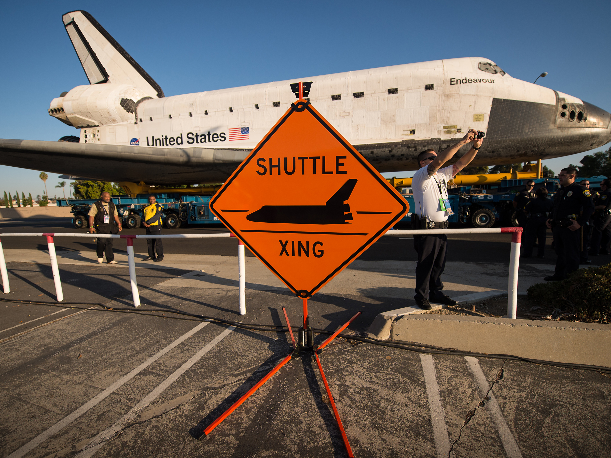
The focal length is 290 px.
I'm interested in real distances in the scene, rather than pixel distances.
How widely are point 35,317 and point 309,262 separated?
160 inches

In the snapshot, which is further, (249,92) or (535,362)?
(249,92)

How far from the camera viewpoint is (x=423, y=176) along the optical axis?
3.40 m

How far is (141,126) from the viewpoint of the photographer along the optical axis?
52.0 feet

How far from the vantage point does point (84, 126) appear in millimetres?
16740

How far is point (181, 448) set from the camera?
1783mm

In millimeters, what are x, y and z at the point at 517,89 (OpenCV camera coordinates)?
(7891, -5166, 10827)

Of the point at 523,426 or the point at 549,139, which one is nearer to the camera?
the point at 523,426

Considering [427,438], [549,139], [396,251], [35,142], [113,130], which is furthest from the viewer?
[113,130]

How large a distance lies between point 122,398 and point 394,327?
240cm

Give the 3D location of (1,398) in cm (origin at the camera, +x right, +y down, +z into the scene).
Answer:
(-234, 131, 230)

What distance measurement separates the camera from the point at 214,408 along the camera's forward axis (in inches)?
82.9

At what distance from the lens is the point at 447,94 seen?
11.1 meters

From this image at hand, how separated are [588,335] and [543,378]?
0.59 meters

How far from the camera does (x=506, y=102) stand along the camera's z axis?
35.7ft

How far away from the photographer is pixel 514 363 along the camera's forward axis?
2.51 m

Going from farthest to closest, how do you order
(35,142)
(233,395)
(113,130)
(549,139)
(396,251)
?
(113,130)
(35,142)
(549,139)
(396,251)
(233,395)

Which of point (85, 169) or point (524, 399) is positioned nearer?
point (524, 399)

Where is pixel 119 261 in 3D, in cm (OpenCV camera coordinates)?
(-500, 88, 802)

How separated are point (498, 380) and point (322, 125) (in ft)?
8.07

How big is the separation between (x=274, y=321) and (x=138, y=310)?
6.55 ft

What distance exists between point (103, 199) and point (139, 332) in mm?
6081

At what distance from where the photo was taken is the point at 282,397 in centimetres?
219
